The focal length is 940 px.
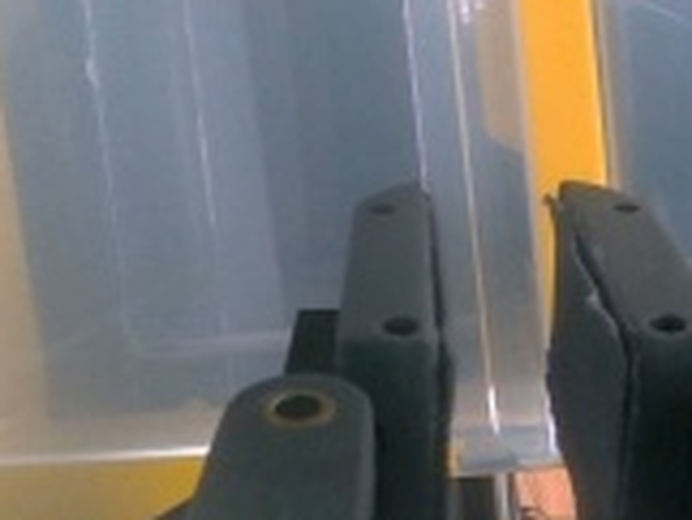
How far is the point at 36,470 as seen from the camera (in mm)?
125

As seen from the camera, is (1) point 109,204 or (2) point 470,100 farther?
(1) point 109,204

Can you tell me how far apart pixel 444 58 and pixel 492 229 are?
1.9 cm

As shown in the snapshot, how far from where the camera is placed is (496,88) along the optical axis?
0.101 meters

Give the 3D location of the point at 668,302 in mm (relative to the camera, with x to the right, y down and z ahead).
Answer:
(26, 4, 75)

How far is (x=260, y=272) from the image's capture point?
14.7 centimetres

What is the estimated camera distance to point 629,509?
0.240 feet

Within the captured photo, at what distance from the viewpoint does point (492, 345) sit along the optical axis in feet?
0.317

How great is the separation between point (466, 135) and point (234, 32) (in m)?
0.055

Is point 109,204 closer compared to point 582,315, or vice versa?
point 582,315

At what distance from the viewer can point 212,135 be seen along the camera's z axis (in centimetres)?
14.5

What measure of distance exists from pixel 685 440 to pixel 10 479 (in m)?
0.092

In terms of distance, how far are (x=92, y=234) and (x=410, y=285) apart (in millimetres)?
80

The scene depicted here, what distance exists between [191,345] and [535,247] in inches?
2.63

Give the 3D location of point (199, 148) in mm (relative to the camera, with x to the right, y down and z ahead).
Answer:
(-22, -17, 146)

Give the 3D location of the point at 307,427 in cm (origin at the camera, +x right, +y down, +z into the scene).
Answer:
(-0.3, 1.2, 6.8)

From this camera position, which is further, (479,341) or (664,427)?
(479,341)

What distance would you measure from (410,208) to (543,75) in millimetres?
34

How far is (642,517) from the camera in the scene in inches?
2.88

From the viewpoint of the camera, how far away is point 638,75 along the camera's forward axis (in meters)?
0.174

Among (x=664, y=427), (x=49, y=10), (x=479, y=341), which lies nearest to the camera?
(x=664, y=427)

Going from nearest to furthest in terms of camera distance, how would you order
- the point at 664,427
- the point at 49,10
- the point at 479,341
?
1. the point at 664,427
2. the point at 479,341
3. the point at 49,10

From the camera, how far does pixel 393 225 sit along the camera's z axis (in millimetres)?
94
